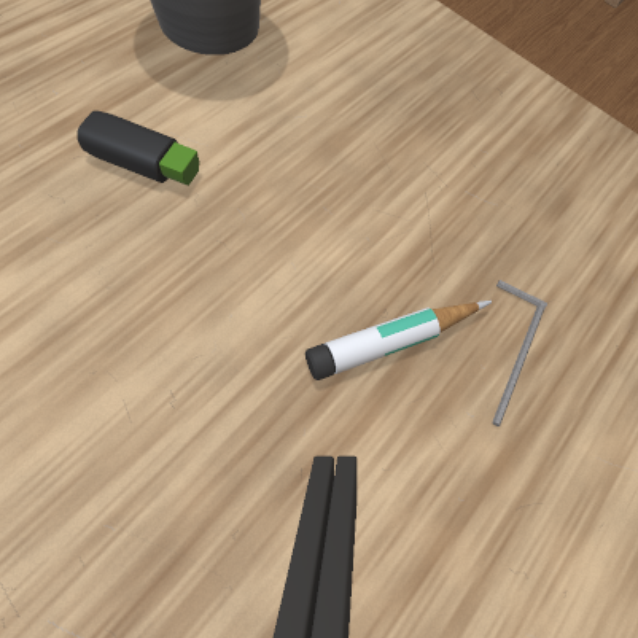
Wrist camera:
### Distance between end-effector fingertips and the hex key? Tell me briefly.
Roughly 13.0 centimeters.

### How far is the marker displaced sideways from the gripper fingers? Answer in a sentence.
I'd say 1.4 centimeters to the right.

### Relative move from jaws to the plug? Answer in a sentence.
The plug is 9.4 centimeters to the left, 8.5 centimeters up and 13.1 centimeters forward.

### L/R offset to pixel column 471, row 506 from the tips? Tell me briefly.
From here, 4.8 centimeters to the right.

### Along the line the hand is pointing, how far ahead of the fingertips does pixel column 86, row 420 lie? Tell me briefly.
About 6.0 centimeters, forward only.

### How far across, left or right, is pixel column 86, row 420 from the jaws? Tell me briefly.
9.9 centimeters to the left, roughly.

